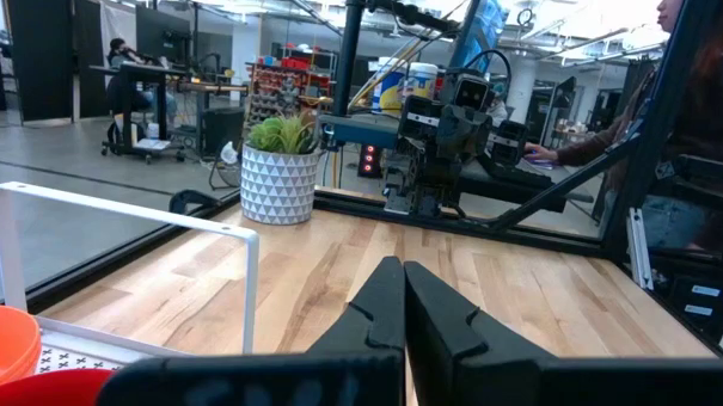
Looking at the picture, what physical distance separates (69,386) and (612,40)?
4.51 m

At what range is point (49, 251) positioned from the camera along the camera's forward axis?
71.48 inches

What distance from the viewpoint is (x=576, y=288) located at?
485 millimetres

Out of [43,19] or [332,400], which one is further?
[43,19]

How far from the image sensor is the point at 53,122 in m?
4.28

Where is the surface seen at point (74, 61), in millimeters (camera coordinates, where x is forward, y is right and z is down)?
(4288, -3132, -1546)

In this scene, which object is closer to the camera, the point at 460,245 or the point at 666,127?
the point at 460,245

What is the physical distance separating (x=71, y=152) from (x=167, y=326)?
3866mm

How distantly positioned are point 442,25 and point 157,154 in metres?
3.38

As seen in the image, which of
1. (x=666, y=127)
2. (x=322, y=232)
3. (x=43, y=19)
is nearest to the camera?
(x=322, y=232)

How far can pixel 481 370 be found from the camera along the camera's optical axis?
0.172 feet

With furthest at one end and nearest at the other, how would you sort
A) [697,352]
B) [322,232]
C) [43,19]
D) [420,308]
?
[43,19], [322,232], [697,352], [420,308]

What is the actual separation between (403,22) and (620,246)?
85.9 cm

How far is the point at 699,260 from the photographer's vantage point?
696mm

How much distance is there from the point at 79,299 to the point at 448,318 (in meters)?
0.39

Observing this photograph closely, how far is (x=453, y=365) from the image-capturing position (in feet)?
0.20

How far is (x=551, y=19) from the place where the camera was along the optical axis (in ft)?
12.10

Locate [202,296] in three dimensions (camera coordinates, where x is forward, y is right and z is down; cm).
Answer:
(37.1, -15.2, 9.0)

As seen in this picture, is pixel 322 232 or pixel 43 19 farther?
pixel 43 19

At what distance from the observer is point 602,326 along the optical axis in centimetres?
40.6

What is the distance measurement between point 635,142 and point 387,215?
1.455 ft

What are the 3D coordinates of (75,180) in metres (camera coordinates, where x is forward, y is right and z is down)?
(2.775, -2.027, -0.156)

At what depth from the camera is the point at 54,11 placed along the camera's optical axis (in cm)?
406.0
